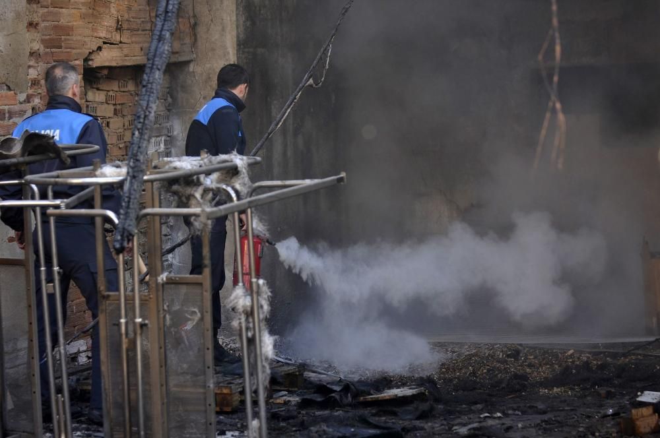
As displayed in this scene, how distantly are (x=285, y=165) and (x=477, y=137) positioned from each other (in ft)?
8.47

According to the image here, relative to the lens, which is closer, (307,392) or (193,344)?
(193,344)

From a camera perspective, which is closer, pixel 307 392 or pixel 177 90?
pixel 307 392

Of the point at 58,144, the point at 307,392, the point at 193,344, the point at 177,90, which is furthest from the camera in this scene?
the point at 177,90

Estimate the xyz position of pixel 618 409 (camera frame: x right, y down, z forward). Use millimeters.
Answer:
(1873, 1238, 11133)

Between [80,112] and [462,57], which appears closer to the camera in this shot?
[80,112]

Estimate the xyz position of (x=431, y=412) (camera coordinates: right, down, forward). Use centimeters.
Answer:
(67, 129, 1138)

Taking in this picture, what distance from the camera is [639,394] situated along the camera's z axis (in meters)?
11.7

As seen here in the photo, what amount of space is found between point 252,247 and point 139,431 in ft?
3.15

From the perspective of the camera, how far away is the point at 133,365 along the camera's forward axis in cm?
775

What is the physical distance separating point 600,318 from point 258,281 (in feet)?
34.2

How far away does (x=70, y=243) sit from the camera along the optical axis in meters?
10.5

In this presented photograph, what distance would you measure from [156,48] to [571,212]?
1201 centimetres

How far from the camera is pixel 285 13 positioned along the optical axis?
665 inches

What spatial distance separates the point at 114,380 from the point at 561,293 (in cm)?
1051

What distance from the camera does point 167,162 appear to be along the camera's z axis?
8414 millimetres

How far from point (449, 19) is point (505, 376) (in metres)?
5.62

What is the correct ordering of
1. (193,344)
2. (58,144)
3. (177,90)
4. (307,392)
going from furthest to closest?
(177,90) > (307,392) > (58,144) > (193,344)

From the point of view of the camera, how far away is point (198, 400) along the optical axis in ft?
24.9

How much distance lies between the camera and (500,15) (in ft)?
58.6

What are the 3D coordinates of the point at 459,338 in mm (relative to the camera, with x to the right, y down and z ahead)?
(1276, 1172, 16844)

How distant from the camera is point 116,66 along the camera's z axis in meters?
14.8

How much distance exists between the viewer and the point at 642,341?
49.9ft
